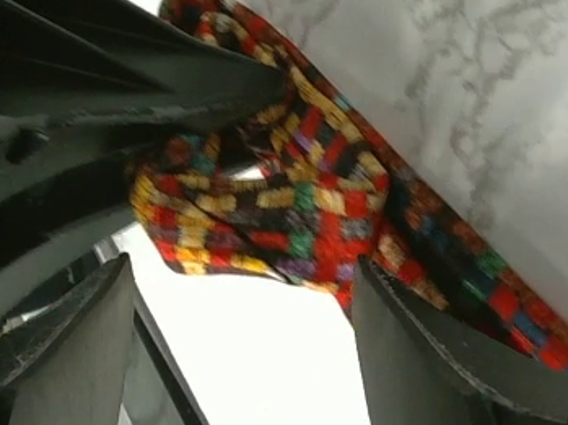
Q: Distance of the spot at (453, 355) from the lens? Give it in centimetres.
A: I'd say 9 centimetres.
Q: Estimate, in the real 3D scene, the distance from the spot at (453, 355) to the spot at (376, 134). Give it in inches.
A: Around 3 inches.
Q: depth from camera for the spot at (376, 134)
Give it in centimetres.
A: Approximately 16 centimetres.
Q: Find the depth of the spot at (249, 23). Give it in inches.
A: That's 7 inches.
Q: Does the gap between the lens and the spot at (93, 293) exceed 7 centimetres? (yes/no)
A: yes
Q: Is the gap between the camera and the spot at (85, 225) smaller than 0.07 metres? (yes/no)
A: no
